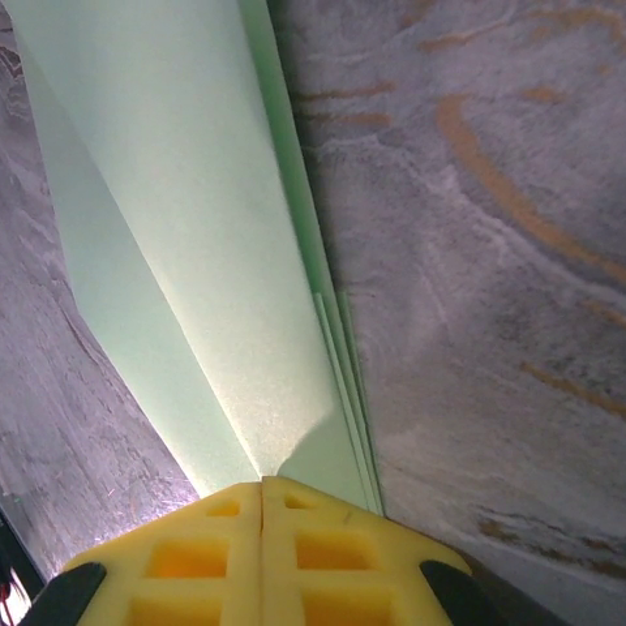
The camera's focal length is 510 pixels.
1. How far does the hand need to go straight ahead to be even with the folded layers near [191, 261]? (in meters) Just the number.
0.016
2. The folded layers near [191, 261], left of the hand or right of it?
left
